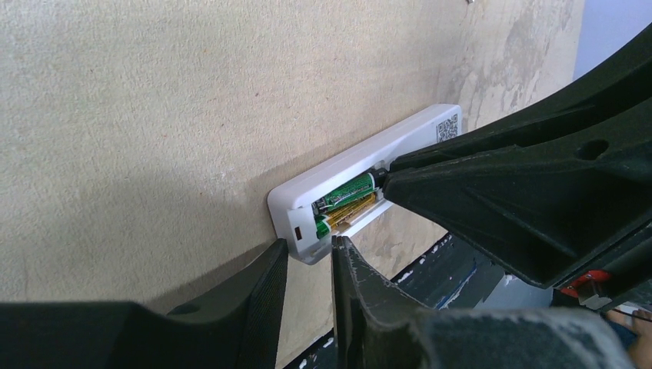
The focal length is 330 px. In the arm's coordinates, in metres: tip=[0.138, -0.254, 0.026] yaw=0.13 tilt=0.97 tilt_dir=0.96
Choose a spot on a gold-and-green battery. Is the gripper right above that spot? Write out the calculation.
Gold-and-green battery: pixel (363, 184)
Going straight down, the gripper lands at: (313, 241)
Offset right in the image ≈ 0.028 m
Offset up in the image ≈ 0.023 m
Image right, in the arm's axes = (cos(yaw), sin(yaw)) = (cos(0.13), sin(0.13)) = (0.992, 0.130)
Image up, in the arm's axes = (-sin(yaw), cos(yaw)) = (-0.130, 0.992)
Move = offset right * image right + offset up * image up = 0.028 * (0.992, 0.130) + 0.023 * (-0.130, 0.992) = (0.025, 0.026) m
Target = tip + move = (0.138, -0.254) + (0.025, 0.026) = (0.163, -0.228) m
Distance to move = sqrt(0.025^2 + 0.026^2) = 0.036 m
Lined up (within 0.02 m)? 0.036 >= 0.02, so no
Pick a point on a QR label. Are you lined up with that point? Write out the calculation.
QR label: pixel (447, 127)
Going straight down, the gripper lands at: (313, 241)
Offset right in the image ≈ 0.108 m
Offset up in the image ≈ 0.050 m
Image right, in the arm's axes = (cos(yaw), sin(yaw)) = (cos(0.13), sin(0.13)) = (0.992, 0.130)
Image up, in the arm's axes = (-sin(yaw), cos(yaw)) = (-0.130, 0.992)
Move = offset right * image right + offset up * image up = 0.108 * (0.992, 0.130) + 0.050 * (-0.130, 0.992) = (0.101, 0.064) m
Target = tip + move = (0.138, -0.254) + (0.101, 0.064) = (0.239, -0.190) m
Distance to move = sqrt(0.101^2 + 0.064^2) = 0.120 m
Lined up (within 0.02 m)? 0.120 >= 0.02, so no
